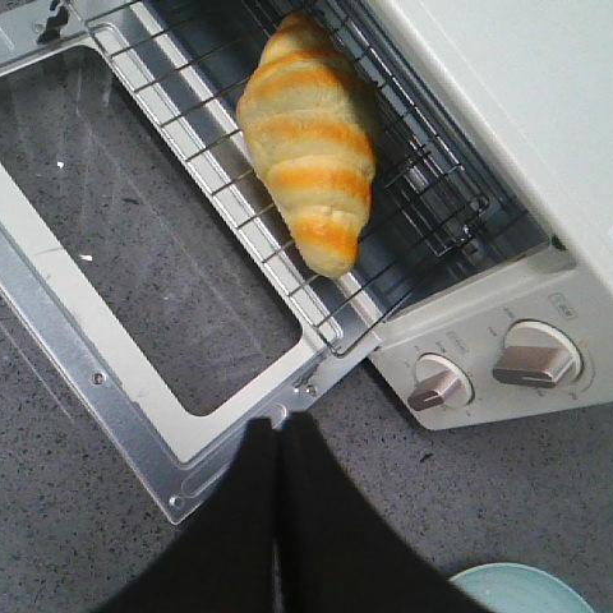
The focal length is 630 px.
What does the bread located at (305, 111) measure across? about 0.071 m
